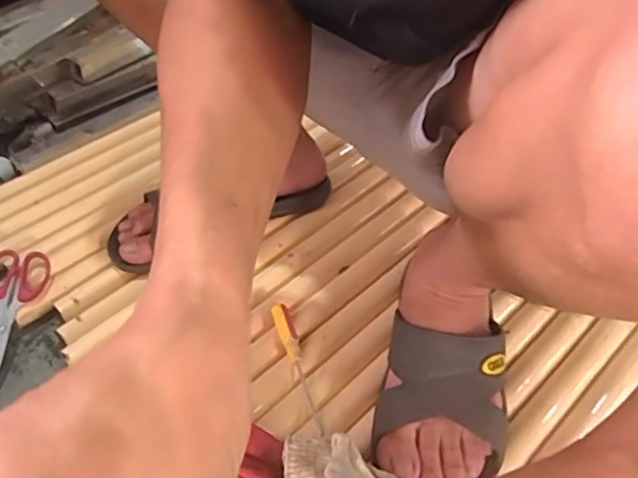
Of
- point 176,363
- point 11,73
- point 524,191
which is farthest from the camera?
point 11,73

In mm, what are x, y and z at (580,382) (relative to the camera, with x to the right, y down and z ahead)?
(226, 126, 546)

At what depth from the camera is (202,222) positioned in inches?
8.28

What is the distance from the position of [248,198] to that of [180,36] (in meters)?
0.106

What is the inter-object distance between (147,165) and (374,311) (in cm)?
33.5

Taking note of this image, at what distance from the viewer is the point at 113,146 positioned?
28.36 inches

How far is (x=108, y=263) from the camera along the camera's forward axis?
59.2 centimetres

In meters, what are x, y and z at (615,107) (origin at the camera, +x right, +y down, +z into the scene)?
(0.072, -0.032, 0.153)

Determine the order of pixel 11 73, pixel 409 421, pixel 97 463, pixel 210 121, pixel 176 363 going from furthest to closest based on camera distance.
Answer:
1. pixel 11 73
2. pixel 409 421
3. pixel 210 121
4. pixel 176 363
5. pixel 97 463

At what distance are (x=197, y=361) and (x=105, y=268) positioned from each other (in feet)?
1.497

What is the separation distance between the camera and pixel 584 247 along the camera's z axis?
0.639 ft

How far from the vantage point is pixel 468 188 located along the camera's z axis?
269mm

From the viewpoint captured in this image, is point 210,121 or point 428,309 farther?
point 428,309

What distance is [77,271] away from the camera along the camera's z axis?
57.7 centimetres

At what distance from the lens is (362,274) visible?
23.56 inches

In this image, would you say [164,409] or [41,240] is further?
[41,240]

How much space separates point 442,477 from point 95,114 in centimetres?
62.4

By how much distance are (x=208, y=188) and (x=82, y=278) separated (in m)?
0.409

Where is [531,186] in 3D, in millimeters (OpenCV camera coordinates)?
(74, -19, 215)

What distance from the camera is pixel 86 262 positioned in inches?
23.15

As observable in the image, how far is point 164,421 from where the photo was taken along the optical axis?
157 mm

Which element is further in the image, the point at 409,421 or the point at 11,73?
the point at 11,73

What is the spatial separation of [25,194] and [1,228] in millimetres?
57
